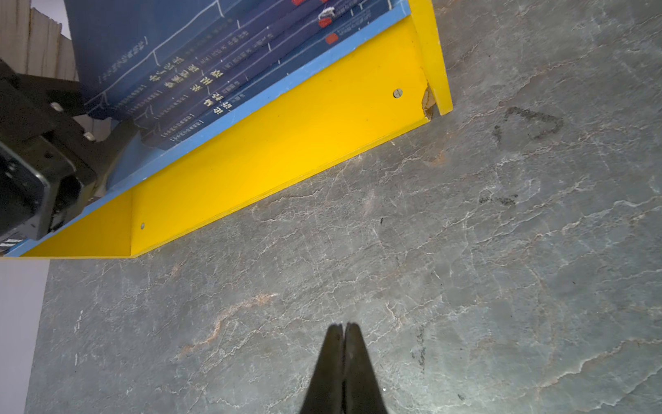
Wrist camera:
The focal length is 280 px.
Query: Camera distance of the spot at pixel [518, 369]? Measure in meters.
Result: Somewhere near 0.210 m.
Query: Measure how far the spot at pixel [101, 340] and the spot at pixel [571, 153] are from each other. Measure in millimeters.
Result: I'd say 665 mm.
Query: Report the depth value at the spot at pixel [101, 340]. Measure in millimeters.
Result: 480 mm or so.
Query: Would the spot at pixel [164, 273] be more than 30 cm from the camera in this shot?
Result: yes
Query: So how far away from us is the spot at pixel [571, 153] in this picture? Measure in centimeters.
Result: Close to 20.7 cm.
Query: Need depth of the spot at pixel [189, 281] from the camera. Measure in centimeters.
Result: Somewhere near 39.8 cm.
